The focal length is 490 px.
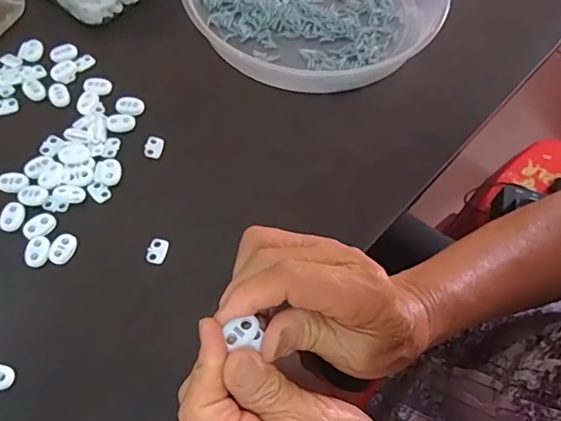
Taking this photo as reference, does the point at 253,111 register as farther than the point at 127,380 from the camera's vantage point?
Yes

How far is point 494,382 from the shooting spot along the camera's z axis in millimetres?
313

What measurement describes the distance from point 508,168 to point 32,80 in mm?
691

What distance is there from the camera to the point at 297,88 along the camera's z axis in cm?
42.2

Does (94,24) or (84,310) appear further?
(94,24)

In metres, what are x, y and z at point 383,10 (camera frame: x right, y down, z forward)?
(0.098, -0.189, 0.482)

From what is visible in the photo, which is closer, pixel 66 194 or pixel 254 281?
pixel 254 281

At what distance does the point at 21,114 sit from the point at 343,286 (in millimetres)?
320

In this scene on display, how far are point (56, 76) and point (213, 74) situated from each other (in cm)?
13.2

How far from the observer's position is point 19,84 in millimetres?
417

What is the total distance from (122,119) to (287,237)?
0.210 metres

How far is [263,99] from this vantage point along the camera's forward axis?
0.433 metres

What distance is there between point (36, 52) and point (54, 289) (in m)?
0.222

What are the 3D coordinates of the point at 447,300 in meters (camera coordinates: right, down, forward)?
(0.099, 0.054, 0.288)

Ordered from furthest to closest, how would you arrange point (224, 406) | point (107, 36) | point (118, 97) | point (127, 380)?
point (107, 36) > point (118, 97) > point (127, 380) > point (224, 406)

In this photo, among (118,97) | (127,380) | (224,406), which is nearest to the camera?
(224,406)

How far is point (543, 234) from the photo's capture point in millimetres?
322

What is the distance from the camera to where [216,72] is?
43.5 centimetres

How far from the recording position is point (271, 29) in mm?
466

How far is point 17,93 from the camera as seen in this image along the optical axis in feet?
1.361

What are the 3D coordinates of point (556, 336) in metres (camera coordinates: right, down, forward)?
(0.171, 0.079, 0.297)

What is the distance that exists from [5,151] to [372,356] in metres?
0.321

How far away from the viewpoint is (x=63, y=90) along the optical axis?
415 millimetres
